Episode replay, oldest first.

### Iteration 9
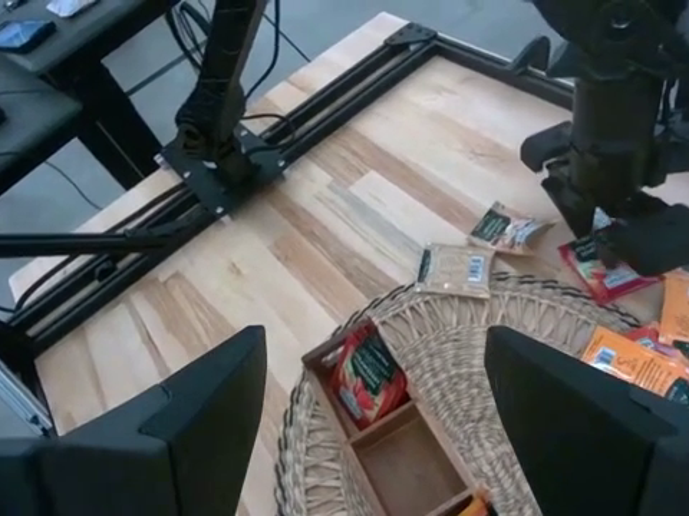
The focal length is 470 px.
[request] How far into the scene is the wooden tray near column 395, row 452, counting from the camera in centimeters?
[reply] about 40.7 cm

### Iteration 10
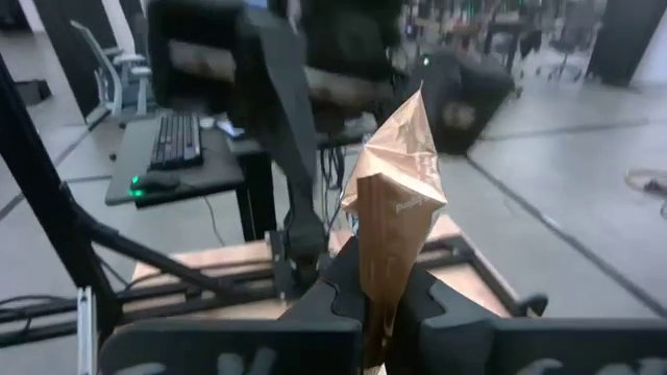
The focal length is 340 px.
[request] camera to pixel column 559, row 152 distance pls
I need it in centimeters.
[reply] about 312.2 cm
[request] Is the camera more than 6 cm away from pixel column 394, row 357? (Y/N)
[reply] Y

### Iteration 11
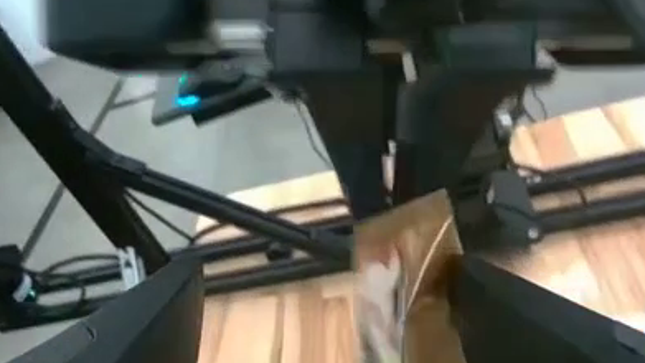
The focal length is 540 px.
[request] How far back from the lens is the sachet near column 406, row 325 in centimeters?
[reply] about 11.4 cm
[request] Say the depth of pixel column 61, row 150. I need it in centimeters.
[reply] about 49.4 cm
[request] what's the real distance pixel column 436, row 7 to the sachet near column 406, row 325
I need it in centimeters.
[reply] about 8.2 cm

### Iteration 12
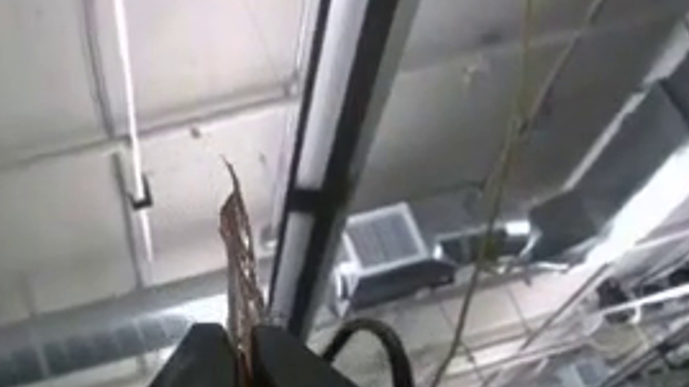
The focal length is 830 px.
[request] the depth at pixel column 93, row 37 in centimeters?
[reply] about 260.9 cm
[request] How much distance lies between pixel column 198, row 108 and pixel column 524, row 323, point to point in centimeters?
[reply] about 326.1 cm
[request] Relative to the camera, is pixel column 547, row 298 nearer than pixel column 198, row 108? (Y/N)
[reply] N
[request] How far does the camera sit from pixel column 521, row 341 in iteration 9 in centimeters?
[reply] about 9.5 cm
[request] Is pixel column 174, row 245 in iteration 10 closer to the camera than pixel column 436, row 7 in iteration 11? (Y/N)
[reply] N
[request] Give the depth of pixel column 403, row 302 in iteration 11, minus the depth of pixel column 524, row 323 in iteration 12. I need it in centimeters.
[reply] -556.8 cm
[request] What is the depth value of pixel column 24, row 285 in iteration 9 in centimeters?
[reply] about 65.9 cm
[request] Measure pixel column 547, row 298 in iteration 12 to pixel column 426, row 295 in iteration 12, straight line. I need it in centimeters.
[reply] about 110.6 cm
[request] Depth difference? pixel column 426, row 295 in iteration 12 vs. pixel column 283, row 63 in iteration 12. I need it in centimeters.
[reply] about 179.0 cm
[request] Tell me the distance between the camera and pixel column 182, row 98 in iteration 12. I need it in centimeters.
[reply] about 305.1 cm
